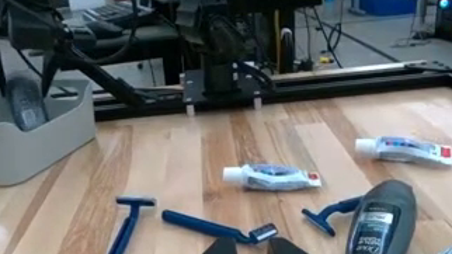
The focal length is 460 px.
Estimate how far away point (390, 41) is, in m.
4.526
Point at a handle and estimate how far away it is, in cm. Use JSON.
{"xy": [205, 226], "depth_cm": 41.9}
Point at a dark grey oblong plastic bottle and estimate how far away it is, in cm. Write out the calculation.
Pixel: (381, 233)
Edges: (352, 222), (408, 245)
Span in pixels = sqrt((408 - 352)^2 + (245 - 222)^2) = 61 px
Real span ≈ 4.3 cm
Distance from the camera = focal length * real span / span in pixels = 460 * 4.3 / 61 = 32.4 cm
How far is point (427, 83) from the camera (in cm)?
74.3
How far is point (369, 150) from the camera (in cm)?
51.7
